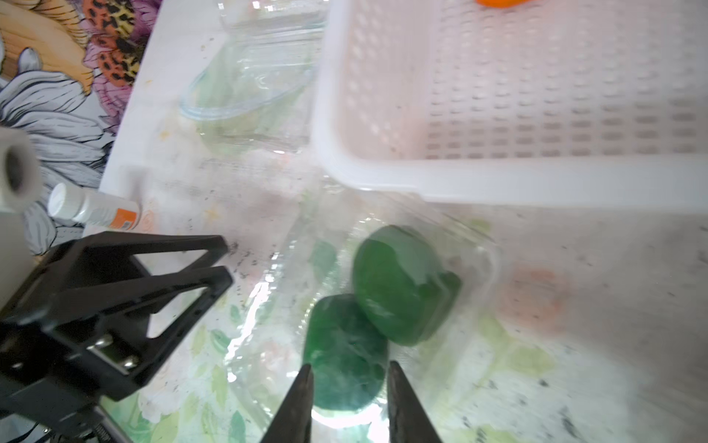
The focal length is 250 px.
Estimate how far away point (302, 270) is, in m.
0.243
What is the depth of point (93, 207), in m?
0.319
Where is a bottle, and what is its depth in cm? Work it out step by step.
Position in the image: (77, 203)
Edge pixels: (90, 223), (97, 192)
Size in pixels = sqrt((97 - 90)**2 + (223 - 192)**2) = 32 px
True size ~ 4.0 cm
Distance from the camera = focal length * true size / size in pixels = 250 * 4.0 / 32 = 31.2 cm
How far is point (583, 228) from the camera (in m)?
0.164
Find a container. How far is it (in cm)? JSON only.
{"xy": [544, 102], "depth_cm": 18.3}
